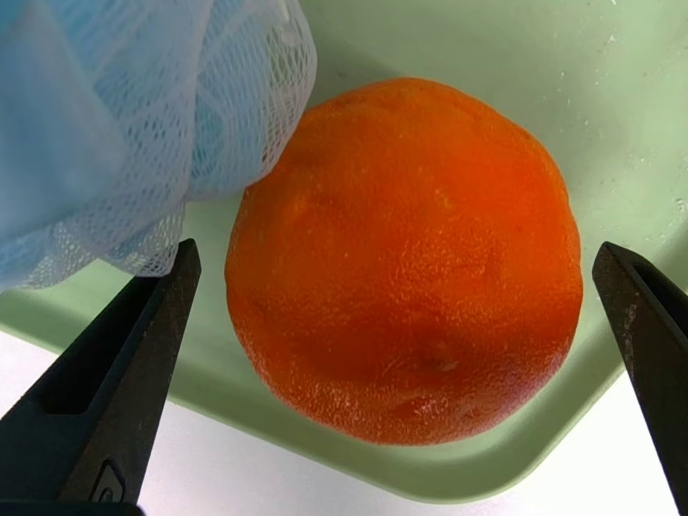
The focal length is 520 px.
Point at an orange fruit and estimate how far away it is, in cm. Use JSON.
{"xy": [404, 277], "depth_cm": 9.1}
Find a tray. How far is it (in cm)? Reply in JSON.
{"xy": [679, 93], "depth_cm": 13.1}
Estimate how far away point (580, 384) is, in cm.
16.6
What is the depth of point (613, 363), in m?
0.159
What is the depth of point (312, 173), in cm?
9.6
